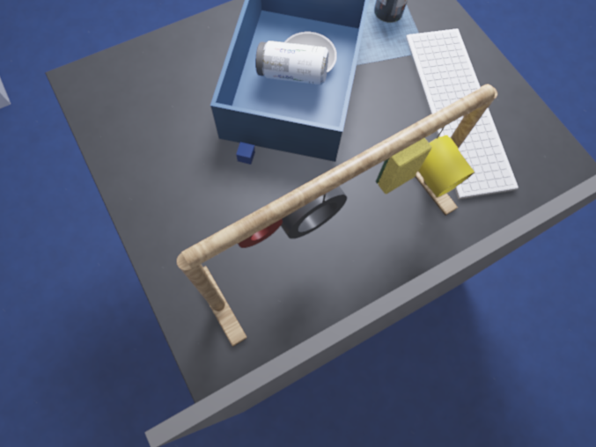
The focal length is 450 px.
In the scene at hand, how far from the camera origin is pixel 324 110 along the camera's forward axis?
3.333 feet

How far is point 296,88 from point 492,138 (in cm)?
45.1

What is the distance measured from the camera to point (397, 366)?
1693 mm

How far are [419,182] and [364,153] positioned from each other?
1.242 ft

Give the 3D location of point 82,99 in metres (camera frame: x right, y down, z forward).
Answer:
(-0.481, -0.276, 1.011)

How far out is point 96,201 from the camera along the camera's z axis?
190.0cm

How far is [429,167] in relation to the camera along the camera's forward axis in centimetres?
72.9

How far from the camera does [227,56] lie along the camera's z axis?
91.6 cm

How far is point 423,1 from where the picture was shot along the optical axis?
1.147m

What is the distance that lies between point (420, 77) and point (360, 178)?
11.66 inches

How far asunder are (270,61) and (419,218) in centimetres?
45.5

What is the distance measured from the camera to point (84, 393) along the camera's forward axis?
5.338 feet

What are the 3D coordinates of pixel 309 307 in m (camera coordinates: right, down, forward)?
(0.022, 0.162, 0.858)

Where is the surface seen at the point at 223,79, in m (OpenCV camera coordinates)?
(-0.148, -0.285, 0.897)

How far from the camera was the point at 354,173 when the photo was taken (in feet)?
2.009

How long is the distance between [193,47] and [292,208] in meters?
0.667

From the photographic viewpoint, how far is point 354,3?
1.038 meters
